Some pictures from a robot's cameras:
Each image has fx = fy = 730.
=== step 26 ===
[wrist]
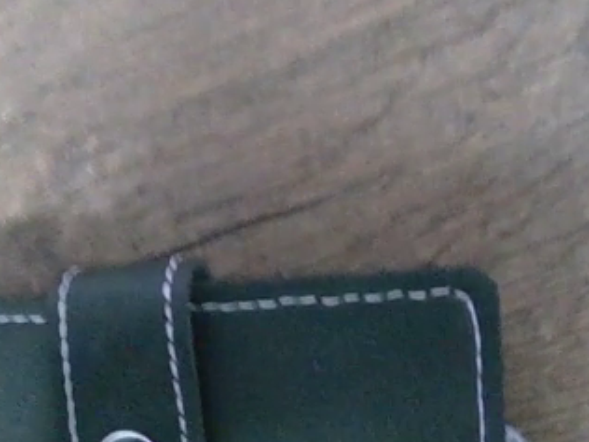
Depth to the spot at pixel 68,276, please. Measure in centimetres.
10.7 cm.
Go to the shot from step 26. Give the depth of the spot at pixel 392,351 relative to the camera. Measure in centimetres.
9.8 cm.
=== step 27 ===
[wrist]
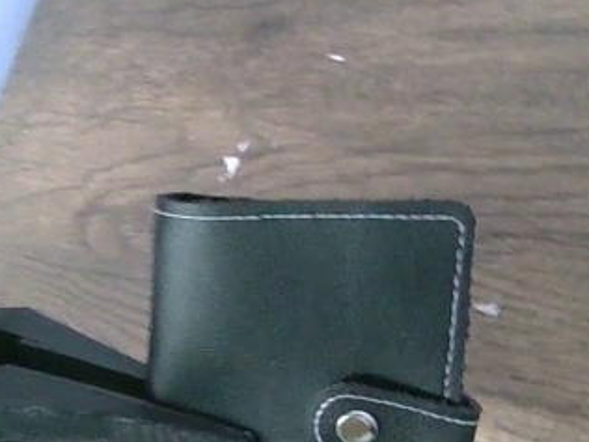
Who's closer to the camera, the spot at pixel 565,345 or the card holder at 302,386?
The card holder at 302,386.
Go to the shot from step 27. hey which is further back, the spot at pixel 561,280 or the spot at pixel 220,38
The spot at pixel 220,38.
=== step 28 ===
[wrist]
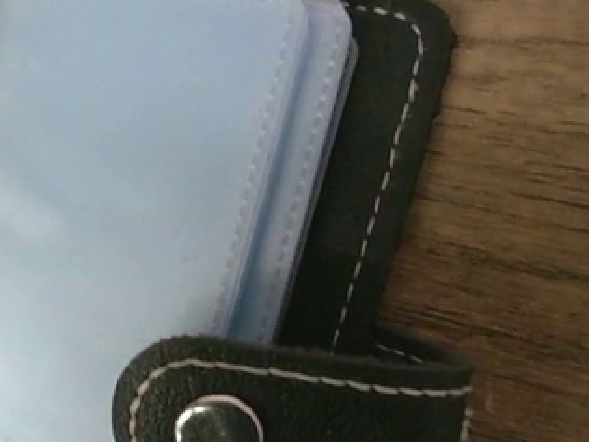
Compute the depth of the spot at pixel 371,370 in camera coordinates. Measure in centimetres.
7.6 cm.
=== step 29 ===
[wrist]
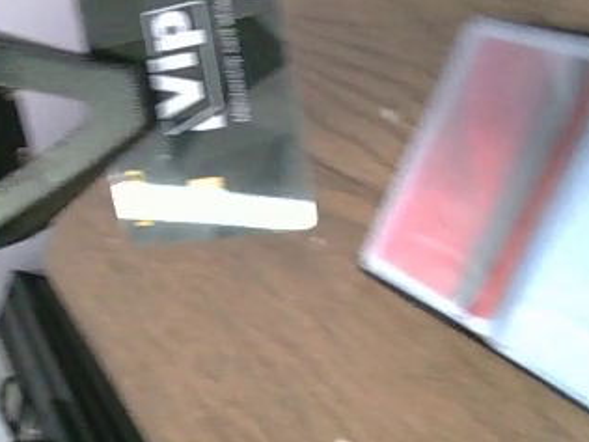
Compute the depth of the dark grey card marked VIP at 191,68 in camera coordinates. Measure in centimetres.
18.0 cm.
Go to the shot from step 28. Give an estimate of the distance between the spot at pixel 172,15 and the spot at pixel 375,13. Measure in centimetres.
2.6 cm.
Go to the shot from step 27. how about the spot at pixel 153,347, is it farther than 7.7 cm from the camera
Yep.
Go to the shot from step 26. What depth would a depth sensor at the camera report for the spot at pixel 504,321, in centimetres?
11.2 cm.
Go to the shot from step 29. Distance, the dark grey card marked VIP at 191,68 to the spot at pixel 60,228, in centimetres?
45.6 cm.
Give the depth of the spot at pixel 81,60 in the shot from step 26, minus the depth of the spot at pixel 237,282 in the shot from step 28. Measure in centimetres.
3.4 cm.
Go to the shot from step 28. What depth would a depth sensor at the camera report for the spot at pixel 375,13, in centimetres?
9.8 cm.
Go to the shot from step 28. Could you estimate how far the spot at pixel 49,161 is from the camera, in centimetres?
9.5 cm.
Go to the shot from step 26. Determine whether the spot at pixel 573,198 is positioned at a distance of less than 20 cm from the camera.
Yep.
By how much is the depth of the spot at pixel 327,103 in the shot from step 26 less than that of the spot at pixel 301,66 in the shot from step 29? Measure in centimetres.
26.2 cm.
